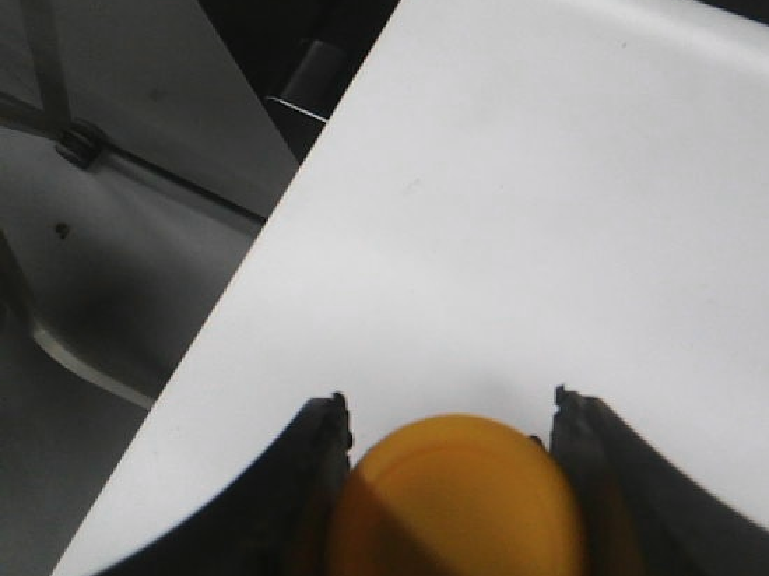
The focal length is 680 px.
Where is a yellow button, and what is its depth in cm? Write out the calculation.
Location: (455, 548)
Endpoints: (330, 534), (582, 534)
Size in pixels = 582 - 330 = 252 px
Physical size: about 3.7 cm
Depth = focal length * physical size / size in pixels = 680 * 3.7 / 252 = 10.0 cm
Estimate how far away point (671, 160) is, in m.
0.194
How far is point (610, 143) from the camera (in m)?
0.197
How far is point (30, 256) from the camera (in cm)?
103.1
